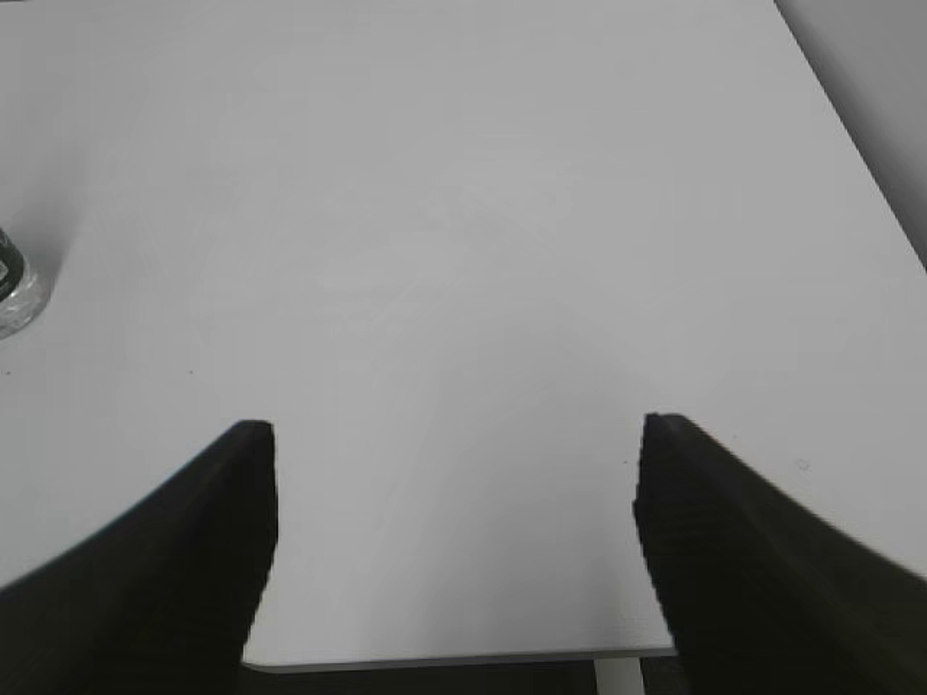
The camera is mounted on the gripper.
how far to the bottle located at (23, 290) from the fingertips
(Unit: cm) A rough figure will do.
41 centimetres
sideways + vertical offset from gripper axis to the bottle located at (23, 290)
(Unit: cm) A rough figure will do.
25 centimetres left and 9 centimetres down
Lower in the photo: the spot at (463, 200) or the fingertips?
the fingertips
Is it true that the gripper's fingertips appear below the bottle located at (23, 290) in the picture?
yes
